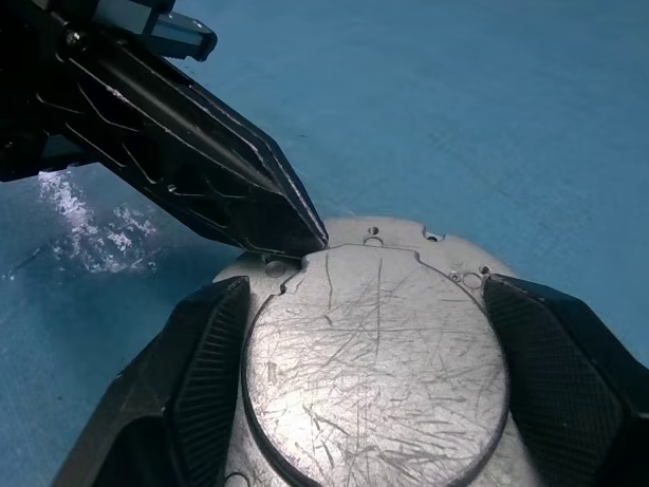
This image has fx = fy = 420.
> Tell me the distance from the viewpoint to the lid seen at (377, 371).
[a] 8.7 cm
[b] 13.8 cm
[a]
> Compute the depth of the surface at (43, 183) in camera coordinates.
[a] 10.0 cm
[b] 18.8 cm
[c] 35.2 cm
[b]
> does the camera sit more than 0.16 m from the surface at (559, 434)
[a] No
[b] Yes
[a]
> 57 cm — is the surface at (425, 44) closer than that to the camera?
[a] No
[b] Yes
[b]
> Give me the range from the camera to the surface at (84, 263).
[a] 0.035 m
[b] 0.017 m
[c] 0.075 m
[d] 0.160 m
[d]
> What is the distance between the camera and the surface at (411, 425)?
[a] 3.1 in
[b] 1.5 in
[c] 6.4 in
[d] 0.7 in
[a]
